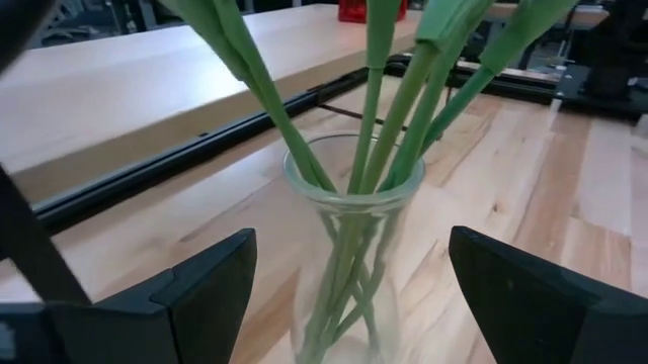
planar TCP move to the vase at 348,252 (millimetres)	left: 2, then down: 6
